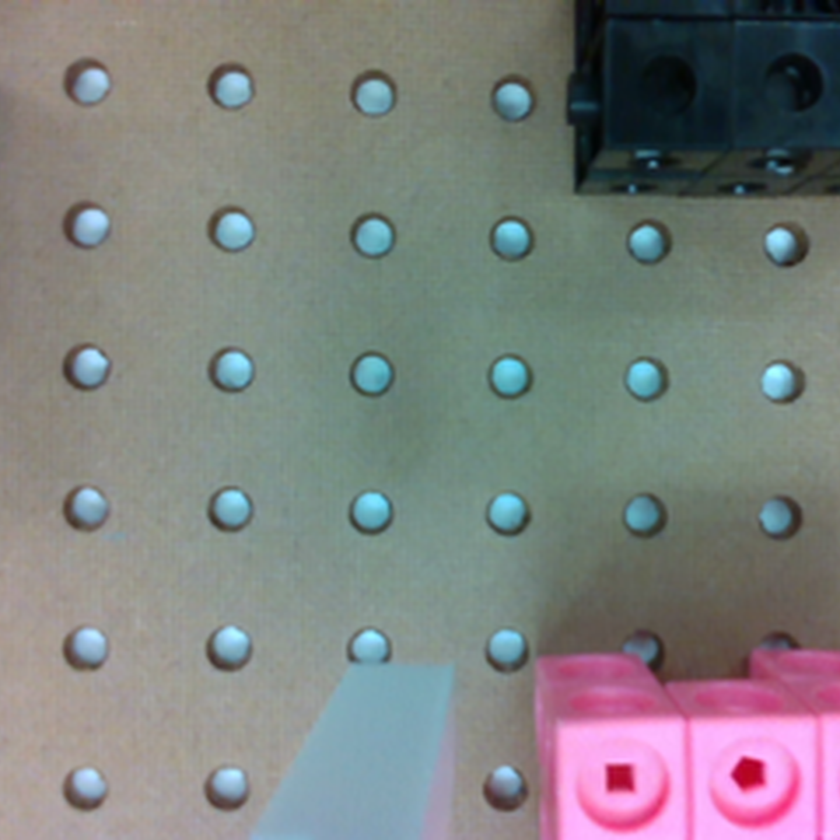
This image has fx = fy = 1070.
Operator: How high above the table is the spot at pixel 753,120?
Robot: 3.7 cm
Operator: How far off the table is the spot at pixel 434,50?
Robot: 0.0 cm
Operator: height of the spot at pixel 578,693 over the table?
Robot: 2.3 cm
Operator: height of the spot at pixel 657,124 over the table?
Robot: 3.7 cm
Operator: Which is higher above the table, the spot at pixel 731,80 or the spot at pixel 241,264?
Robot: The spot at pixel 731,80
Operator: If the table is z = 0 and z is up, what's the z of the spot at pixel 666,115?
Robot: 3.7 cm
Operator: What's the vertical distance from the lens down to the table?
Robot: 18.9 cm
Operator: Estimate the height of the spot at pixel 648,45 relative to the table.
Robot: 3.7 cm
